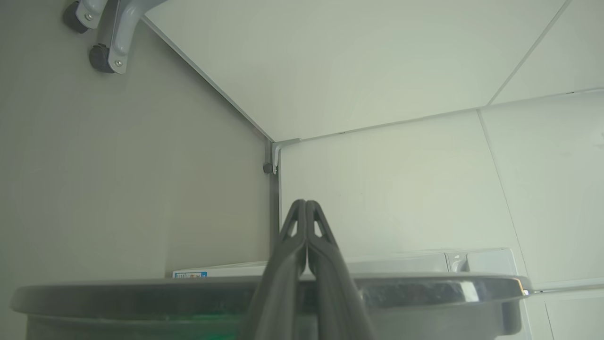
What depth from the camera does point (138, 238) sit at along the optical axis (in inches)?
19.60

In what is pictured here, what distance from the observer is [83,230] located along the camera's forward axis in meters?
0.385

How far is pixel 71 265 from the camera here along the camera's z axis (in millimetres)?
364

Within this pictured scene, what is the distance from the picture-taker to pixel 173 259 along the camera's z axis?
0.584 meters

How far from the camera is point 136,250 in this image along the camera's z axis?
0.491m
